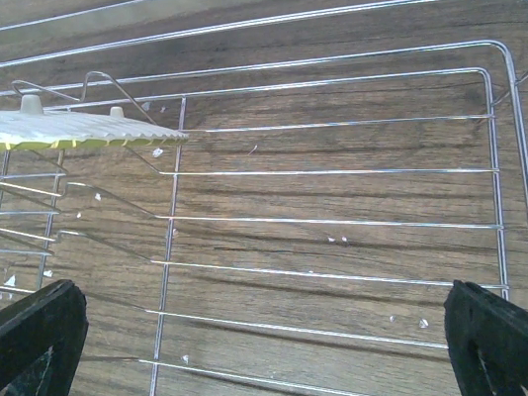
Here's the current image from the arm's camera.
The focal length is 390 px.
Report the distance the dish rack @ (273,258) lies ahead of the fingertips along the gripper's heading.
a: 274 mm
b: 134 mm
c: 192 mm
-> b: 134 mm
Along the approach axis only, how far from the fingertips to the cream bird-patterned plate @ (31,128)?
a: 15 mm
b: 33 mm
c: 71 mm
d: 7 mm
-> c: 71 mm
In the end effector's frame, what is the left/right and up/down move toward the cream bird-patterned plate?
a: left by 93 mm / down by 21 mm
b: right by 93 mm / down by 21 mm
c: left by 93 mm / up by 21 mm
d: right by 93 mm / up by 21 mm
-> c: left by 93 mm / up by 21 mm
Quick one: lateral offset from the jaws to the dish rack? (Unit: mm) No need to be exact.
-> right by 6 mm
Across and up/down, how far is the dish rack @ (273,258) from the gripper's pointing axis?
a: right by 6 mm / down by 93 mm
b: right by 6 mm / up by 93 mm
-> a: right by 6 mm / down by 93 mm
